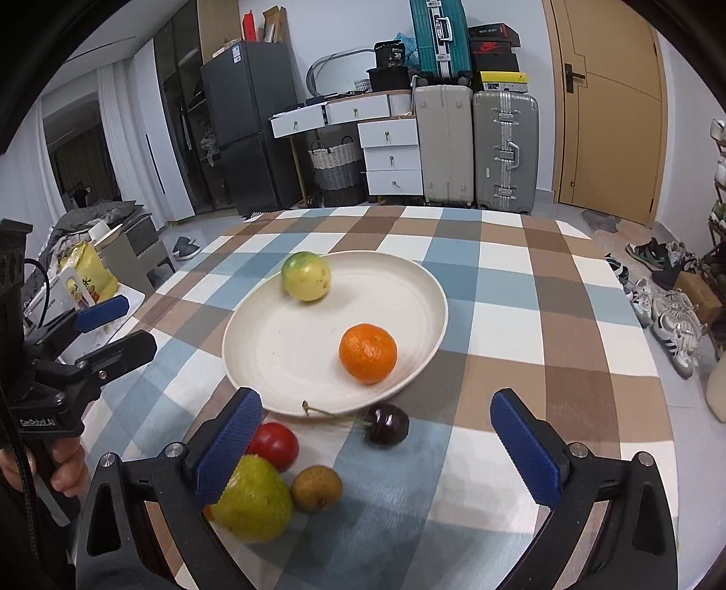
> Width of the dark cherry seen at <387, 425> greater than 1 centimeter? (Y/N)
Y.
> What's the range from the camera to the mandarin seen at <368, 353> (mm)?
184 millimeters.
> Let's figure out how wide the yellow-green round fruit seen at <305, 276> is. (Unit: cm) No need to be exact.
5 centimeters.
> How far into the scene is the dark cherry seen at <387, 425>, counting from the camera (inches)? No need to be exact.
6 inches.
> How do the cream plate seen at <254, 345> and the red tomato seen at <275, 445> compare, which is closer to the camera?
The red tomato.
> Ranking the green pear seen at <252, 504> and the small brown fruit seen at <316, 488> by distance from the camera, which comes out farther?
The small brown fruit.
